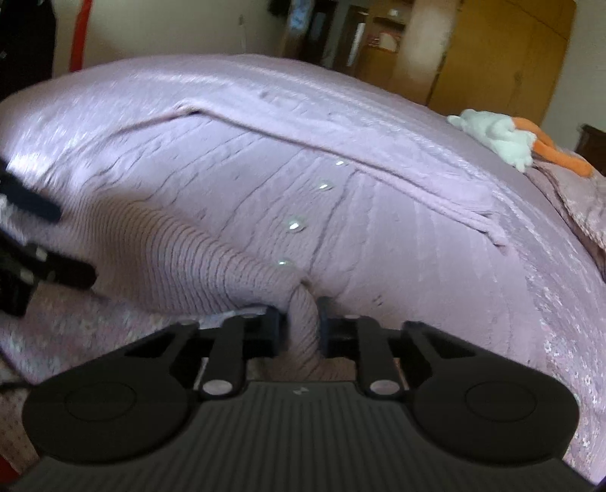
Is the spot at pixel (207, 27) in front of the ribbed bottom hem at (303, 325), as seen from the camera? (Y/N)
N
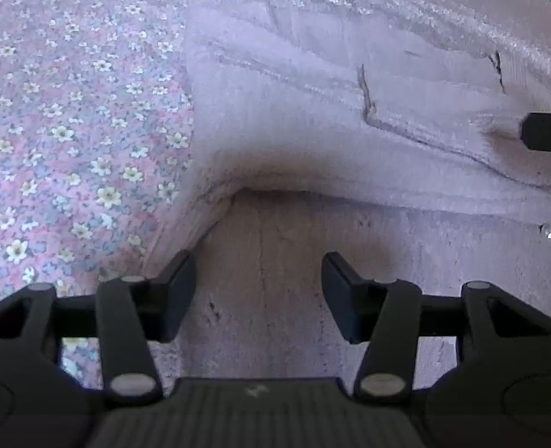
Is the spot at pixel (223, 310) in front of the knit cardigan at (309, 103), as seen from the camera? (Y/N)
Y
